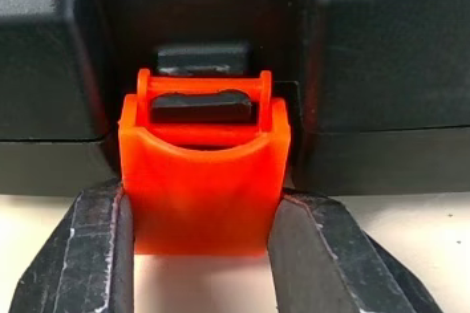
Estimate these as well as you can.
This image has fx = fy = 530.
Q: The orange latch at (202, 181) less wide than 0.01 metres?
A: No.
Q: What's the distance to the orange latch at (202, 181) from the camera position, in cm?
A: 9 centimetres.
